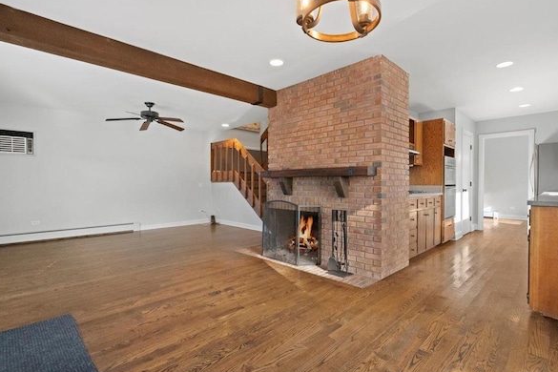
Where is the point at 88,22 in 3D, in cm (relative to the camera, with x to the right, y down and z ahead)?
(-177, -152, 264)

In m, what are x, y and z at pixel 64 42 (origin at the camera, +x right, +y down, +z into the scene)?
(-2.03, -1.35, 2.68)

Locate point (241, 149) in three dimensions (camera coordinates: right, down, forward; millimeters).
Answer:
(-933, -920, 7048)

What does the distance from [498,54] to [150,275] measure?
4.91m

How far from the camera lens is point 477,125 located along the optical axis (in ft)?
21.4

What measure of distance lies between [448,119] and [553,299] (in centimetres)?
408

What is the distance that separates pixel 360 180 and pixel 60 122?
6.19 meters

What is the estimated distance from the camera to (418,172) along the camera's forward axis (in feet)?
17.2

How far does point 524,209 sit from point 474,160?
10.3ft

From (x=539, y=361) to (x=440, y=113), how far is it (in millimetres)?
4980

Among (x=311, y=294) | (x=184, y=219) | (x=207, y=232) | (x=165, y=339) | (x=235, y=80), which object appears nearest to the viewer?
(x=165, y=339)

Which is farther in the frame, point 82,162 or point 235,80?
point 82,162

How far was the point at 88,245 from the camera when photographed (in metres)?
5.21

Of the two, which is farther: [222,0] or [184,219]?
[184,219]

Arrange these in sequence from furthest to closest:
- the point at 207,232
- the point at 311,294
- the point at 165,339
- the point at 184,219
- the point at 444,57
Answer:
the point at 184,219 > the point at 207,232 > the point at 444,57 > the point at 311,294 > the point at 165,339

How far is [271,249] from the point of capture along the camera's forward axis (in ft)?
13.8

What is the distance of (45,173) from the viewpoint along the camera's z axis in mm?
5696

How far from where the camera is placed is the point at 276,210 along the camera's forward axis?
4.23m

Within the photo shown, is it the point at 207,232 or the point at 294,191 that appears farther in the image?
the point at 207,232

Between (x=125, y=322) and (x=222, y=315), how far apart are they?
2.55ft

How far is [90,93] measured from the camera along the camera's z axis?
464 centimetres

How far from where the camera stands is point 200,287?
302 centimetres

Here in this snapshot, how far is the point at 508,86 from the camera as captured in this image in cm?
422
